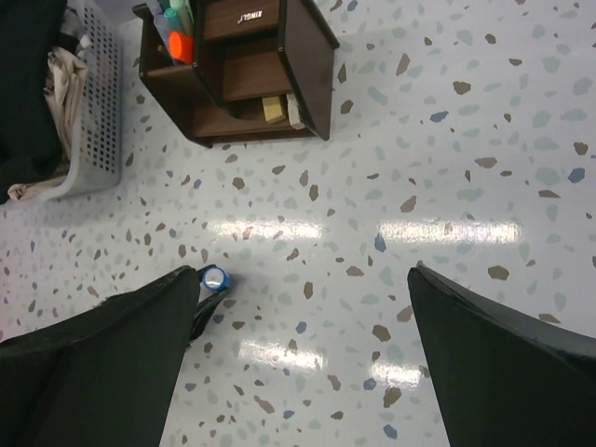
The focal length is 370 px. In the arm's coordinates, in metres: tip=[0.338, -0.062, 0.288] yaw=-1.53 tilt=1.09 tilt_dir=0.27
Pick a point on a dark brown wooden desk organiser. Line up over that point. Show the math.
Dark brown wooden desk organiser: pixel (201, 107)
Spot straight below the gripper: (405, 283)
Offset right in the image ≈ -0.245 m
Offset up in the image ≈ 0.230 m
Image right, in the arm's axes = (cos(yaw), sin(yaw)) = (cos(-1.53), sin(-1.53)) = (0.041, -0.999)
Image up, in the arm's axes = (-sin(yaw), cos(yaw)) = (0.999, 0.041)
Move = offset right × image right + offset up × image up = -0.245 × (0.041, -0.999) + 0.230 × (0.999, 0.041) = (0.220, 0.254) m
New position = tip + move = (0.338, -0.062) + (0.220, 0.254) = (0.558, 0.192) m
Length of the move = √(0.220² + 0.254²) = 0.336 m
Lined up before the move (within 0.02 m)? 0.336 ≥ 0.02, so no
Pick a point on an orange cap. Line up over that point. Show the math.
Orange cap: pixel (181, 44)
Spot straight below the gripper: (405, 283)
Offset right in the image ≈ -0.187 m
Offset up in the image ≈ 0.238 m
Image right, in the arm's axes = (cos(yaw), sin(yaw)) = (cos(-1.53), sin(-1.53)) = (0.041, -0.999)
Image up, in the arm's axes = (-sin(yaw), cos(yaw)) = (0.999, 0.041)
Move = offset right × image right + offset up × image up = -0.187 × (0.041, -0.999) + 0.238 × (0.999, 0.041) = (0.230, 0.197) m
New position = tip + move = (0.338, -0.062) + (0.230, 0.197) = (0.568, 0.135) m
Length of the move = √(0.230² + 0.197²) = 0.303 m
Lined up before the move (within 0.02 m)? 0.303 ≥ 0.02, so no
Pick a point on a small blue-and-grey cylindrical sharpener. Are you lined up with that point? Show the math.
Small blue-and-grey cylindrical sharpener: pixel (216, 279)
Spot straight below the gripper: (405, 283)
Offset right in the image ≈ -0.206 m
Offset up in the image ≈ 0.004 m
Image right, in the arm's axes = (cos(yaw), sin(yaw)) = (cos(-1.53), sin(-1.53)) = (0.041, -0.999)
Image up, in the arm's axes = (-sin(yaw), cos(yaw)) = (0.999, 0.041)
Move = offset right × image right + offset up × image up = -0.206 × (0.041, -0.999) + 0.004 × (0.999, 0.041) = (-0.004, 0.206) m
New position = tip + move = (0.338, -0.062) + (-0.004, 0.206) = (0.334, 0.144) m
Length of the move = √((-0.004)² + 0.206²) = 0.206 m
Lined up (within 0.02 m)? 0.206 ≥ 0.02, so no
